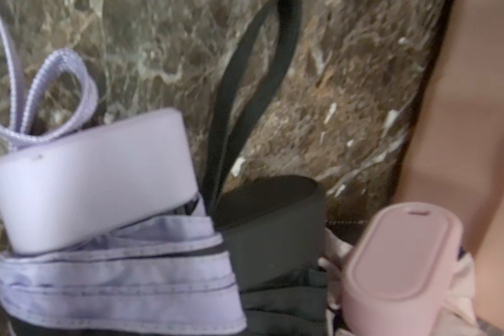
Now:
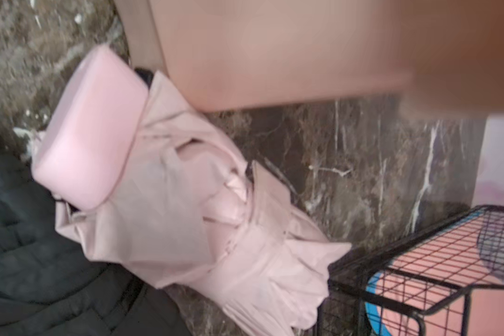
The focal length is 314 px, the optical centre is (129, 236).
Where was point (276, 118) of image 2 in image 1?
hidden
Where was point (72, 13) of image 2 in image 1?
[349, 137]
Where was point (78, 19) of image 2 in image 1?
[349, 144]
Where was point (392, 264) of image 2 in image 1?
out of view
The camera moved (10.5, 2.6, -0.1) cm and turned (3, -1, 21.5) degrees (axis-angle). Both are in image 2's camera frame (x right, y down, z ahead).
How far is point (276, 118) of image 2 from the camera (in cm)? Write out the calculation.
In image 1: hidden, so can't triangulate
Depth by eye ≈ 20.8 cm
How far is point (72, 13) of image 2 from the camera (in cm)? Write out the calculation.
In image 1: (349, 137)
Lens distortion: small, but non-square pixels can throw off triangulation
Depth by eye ≈ 14.1 cm
